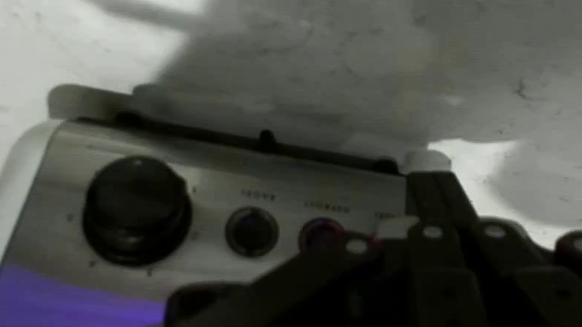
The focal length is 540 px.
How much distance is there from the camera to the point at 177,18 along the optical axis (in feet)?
0.541

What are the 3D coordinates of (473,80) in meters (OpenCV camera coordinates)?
(0.060, -0.027, 0.173)

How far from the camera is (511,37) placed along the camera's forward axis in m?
0.154

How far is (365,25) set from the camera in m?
0.157

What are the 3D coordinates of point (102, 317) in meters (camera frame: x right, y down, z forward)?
(-0.051, 0.042, 0.153)

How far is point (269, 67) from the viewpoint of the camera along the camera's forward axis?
7.09 inches

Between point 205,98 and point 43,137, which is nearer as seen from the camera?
point 43,137

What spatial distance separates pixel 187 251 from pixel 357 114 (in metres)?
0.078

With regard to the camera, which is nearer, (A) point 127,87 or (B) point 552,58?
(B) point 552,58

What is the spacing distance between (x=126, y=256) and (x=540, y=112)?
0.465 feet

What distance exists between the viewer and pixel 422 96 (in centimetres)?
18.3

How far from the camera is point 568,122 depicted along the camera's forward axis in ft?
0.609

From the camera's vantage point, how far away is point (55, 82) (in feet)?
0.660

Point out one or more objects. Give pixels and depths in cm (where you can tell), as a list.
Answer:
- reddish-ringed button (320, 233)
- control panel (201, 263): 16.5 cm
- dark-centred button (252, 231): 17.2 cm
- knob (137, 211): 15.7 cm

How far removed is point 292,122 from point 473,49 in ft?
0.245

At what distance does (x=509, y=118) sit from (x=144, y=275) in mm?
132

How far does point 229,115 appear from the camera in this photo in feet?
0.683

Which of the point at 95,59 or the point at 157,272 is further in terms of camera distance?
the point at 95,59
